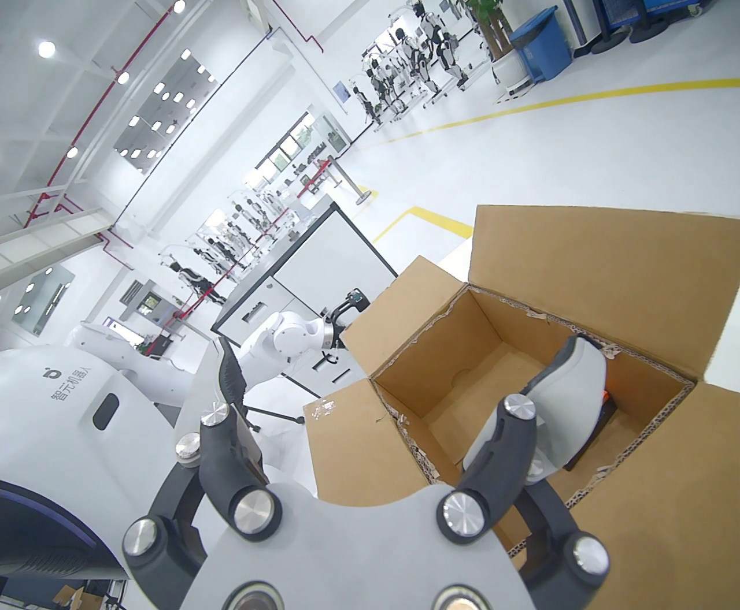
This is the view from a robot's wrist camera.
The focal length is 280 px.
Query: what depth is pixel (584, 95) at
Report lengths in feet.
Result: 6.4
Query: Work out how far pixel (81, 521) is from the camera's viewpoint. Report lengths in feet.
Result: 1.0
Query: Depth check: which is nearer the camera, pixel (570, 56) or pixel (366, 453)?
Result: pixel (366, 453)
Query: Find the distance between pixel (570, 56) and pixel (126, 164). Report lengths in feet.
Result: 20.6
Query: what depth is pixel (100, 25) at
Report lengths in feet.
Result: 9.6
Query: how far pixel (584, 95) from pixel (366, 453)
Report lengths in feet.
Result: 9.4
